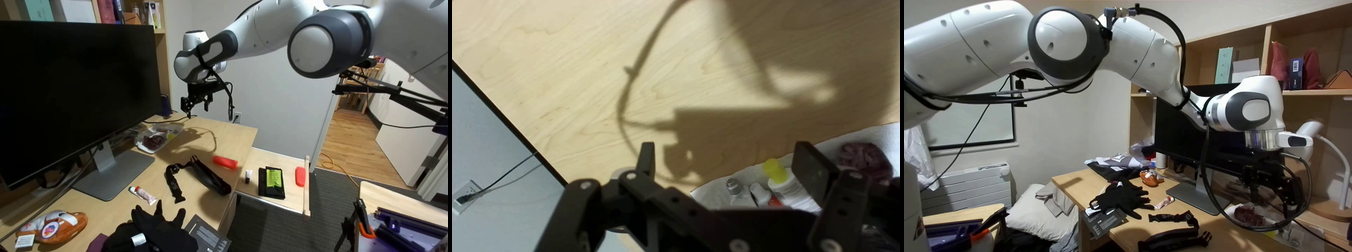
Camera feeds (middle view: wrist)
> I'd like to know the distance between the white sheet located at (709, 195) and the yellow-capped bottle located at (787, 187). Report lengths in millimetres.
~108 mm
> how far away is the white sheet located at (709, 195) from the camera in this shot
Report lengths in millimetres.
It's about 379 mm away.
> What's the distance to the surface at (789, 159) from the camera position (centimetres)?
The camera is 33.8 cm from the surface at (789, 159).
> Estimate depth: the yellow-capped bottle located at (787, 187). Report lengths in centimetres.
33.1 cm or so.
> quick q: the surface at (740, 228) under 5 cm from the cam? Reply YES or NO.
NO
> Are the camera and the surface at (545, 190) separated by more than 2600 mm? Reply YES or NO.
NO
